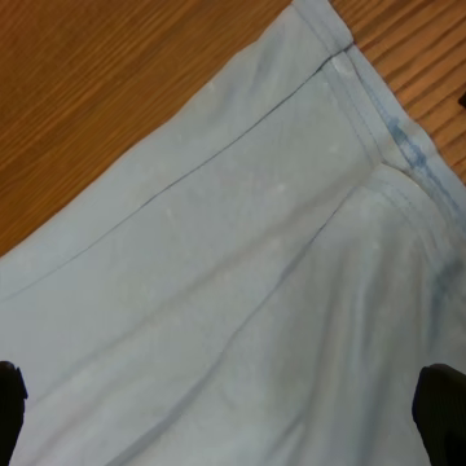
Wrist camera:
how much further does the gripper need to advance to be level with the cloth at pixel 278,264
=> 15.0 cm
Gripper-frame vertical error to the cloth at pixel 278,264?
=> 5.2 cm down
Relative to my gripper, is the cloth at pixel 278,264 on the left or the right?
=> right
